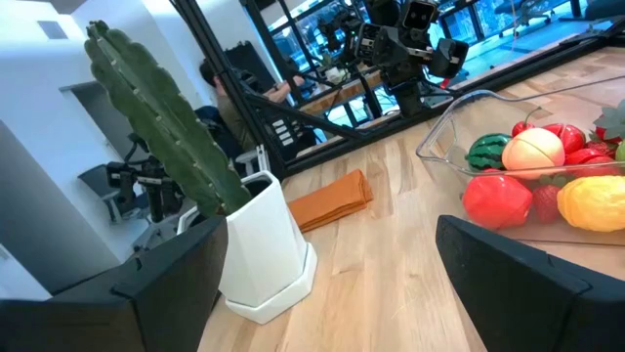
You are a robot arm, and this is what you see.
Query: The produce at (591, 198) — how far ahead of the fingertips along the approach axis?
Result: about 136 mm
Query: How much more forward travel do the fingers need to be level with the peach-coloured ball?
Result: about 197 mm
Query: How far do the fingertips need to slide left or right to match up with the strawberry at (545, 194)?
Result: right by 196 mm
Query: Tell me the distance from the camera to the striped dark green watermelon.
Result: about 373 mm
Query: Where does the produce at (591, 198) sit laterally compared with the fingertips?
Result: right by 215 mm
Query: What is the depth value of the strawberry at (545, 194)?
Result: about 280 mm
Query: Is the peach-coloured ball to the gripper's left or to its right?
Result: right
